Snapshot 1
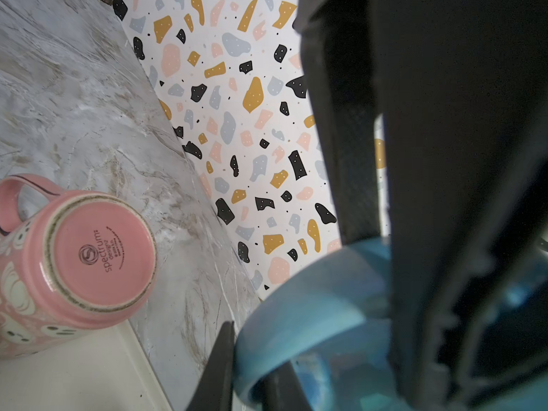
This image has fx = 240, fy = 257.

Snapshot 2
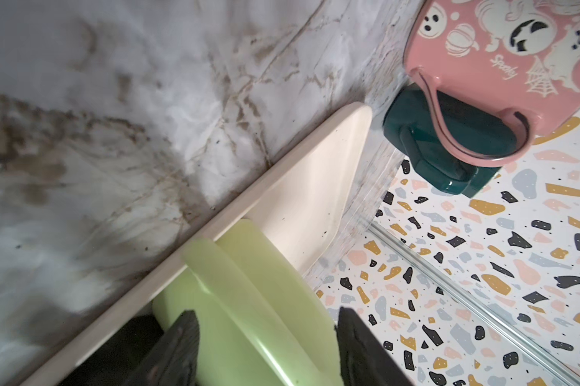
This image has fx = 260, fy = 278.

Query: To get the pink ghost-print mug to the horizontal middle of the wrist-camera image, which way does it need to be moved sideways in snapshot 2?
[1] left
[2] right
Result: [1]
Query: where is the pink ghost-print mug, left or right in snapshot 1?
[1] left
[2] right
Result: [1]
